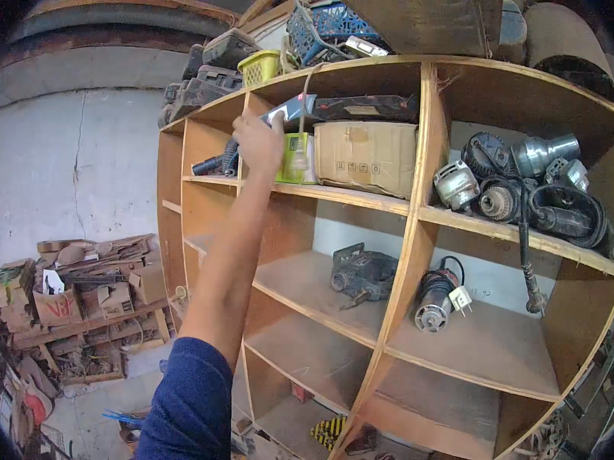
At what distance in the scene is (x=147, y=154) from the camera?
1946 millimetres

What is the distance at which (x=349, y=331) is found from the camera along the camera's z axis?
398 mm

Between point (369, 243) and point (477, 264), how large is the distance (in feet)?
1.051

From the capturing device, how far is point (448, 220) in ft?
0.872

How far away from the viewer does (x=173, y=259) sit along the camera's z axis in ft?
3.640

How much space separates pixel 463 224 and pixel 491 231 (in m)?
0.040

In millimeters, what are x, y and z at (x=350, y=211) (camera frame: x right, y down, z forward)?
(132, -57, 701)

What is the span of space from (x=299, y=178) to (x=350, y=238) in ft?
0.924

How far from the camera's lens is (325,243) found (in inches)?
29.68

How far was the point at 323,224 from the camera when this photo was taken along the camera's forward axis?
0.762 metres

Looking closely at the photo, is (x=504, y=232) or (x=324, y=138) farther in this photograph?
(x=324, y=138)

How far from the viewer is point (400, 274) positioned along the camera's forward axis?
32.1 centimetres

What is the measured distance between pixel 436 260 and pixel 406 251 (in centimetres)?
30.8

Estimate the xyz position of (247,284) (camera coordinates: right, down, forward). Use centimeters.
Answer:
(-7.7, 7.0, 29.2)

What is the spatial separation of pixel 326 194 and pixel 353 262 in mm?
215

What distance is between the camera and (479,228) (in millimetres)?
237

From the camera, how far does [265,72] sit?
47.6 cm

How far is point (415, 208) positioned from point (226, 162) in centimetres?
58.6

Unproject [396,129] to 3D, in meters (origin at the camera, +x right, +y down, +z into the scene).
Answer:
(0.152, -0.174, 0.355)
